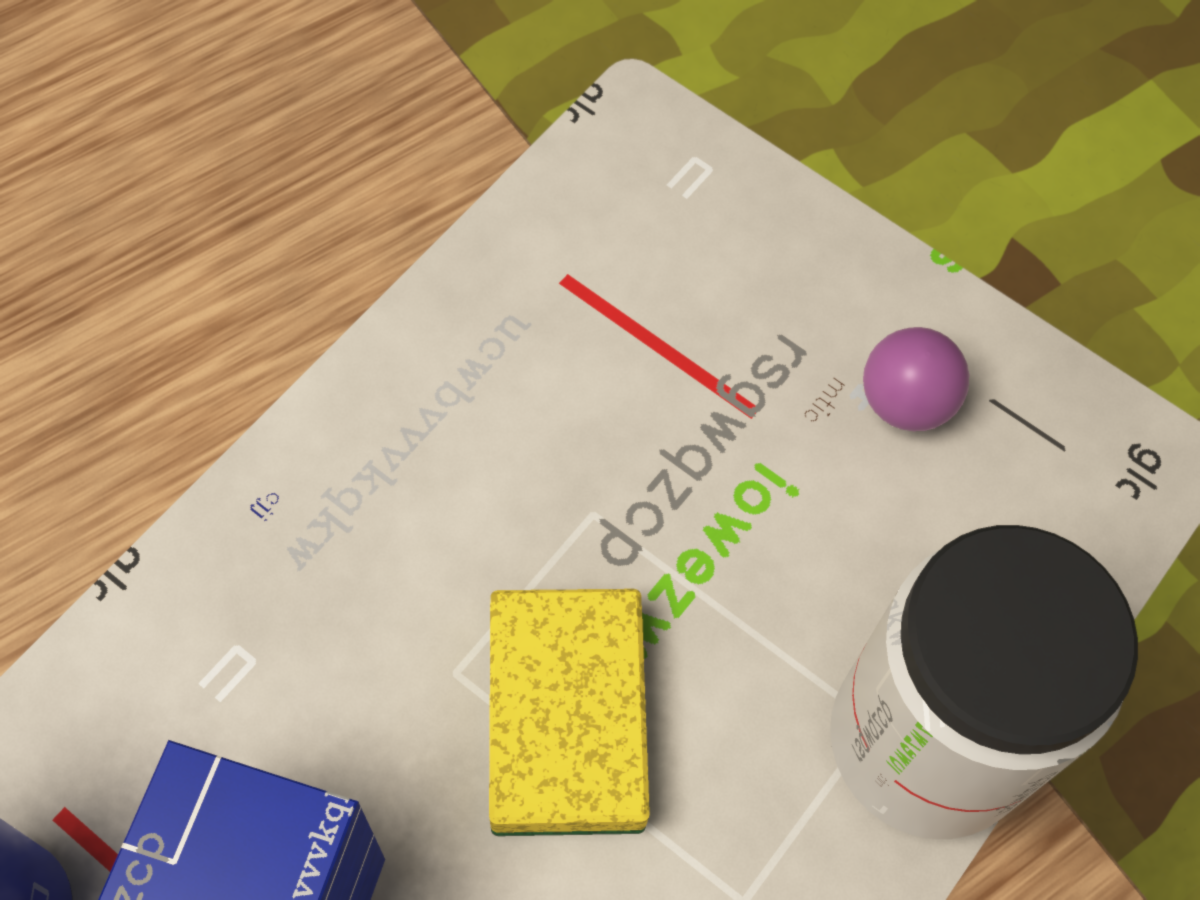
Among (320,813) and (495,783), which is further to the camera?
(495,783)

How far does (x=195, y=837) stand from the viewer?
485mm

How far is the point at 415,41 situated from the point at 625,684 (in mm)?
333

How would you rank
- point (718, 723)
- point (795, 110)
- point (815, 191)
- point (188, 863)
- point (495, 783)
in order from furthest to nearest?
point (795, 110) > point (815, 191) > point (718, 723) > point (495, 783) > point (188, 863)

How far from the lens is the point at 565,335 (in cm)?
67.6

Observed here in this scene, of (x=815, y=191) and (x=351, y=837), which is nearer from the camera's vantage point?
(x=351, y=837)

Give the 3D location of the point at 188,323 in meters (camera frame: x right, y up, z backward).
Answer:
(-0.175, 0.054, -0.673)

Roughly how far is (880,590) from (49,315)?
14.44 inches

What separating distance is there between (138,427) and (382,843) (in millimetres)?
202

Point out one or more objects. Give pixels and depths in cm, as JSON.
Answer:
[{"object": "jar", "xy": [983, 681], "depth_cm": 47.8}]

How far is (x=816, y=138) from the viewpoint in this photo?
1.552 meters

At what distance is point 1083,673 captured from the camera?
18.91 inches

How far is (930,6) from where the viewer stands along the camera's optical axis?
1628mm

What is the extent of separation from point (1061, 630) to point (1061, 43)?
49.81 inches

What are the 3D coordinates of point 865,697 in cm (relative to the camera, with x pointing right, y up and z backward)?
(9.0, -8.4, -53.6)

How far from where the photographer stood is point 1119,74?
1.599 m

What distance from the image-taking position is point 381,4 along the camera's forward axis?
2.458 feet

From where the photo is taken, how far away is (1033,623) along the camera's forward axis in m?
0.487
